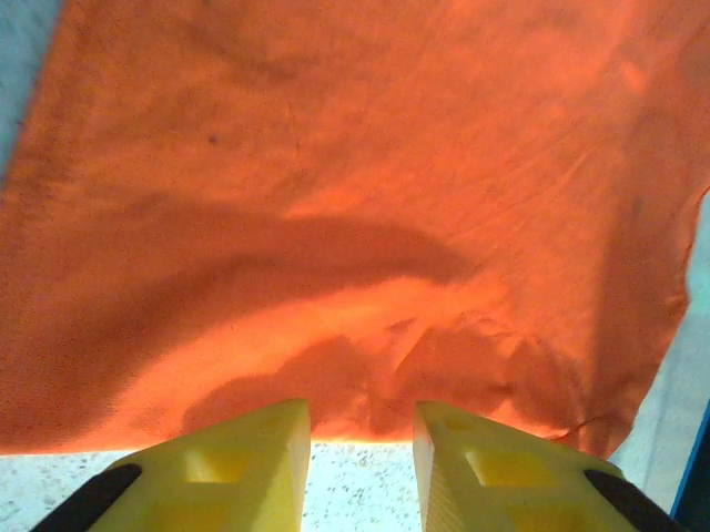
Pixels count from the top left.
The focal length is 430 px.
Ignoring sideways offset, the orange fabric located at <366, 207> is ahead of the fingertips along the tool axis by 0.13 m.
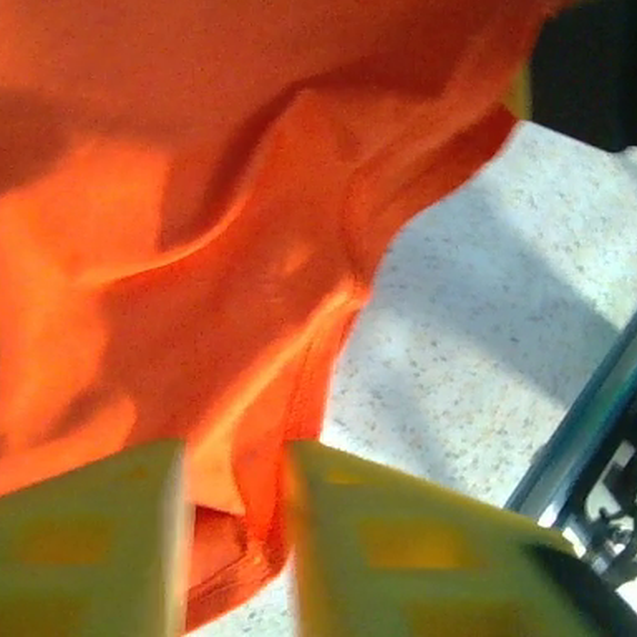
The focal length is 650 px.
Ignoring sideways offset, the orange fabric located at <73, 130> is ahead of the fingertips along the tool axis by 0.19 m.
